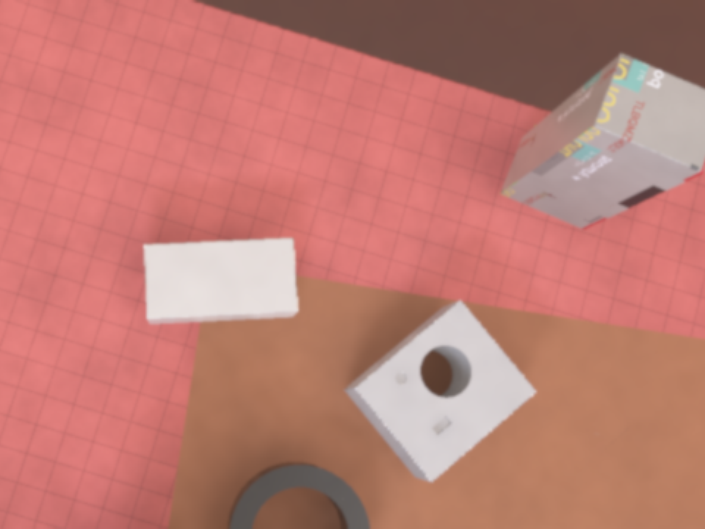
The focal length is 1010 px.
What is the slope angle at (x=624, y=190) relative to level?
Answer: About 90°
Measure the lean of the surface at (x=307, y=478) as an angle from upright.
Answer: About 90°
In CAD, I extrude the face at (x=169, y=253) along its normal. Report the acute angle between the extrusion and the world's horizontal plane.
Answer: About 90°
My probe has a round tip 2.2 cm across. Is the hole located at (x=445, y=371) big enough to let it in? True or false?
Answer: True
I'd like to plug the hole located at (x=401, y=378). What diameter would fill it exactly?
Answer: About 0.9 cm
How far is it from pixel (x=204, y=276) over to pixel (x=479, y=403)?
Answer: About 23.7 cm
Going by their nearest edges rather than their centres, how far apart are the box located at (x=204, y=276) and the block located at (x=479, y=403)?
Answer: About 7.4 cm
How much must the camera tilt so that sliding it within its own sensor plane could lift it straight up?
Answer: About 78°
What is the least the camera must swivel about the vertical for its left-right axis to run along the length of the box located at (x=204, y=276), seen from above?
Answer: About 4°
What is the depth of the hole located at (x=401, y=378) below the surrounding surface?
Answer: About 0.4 cm
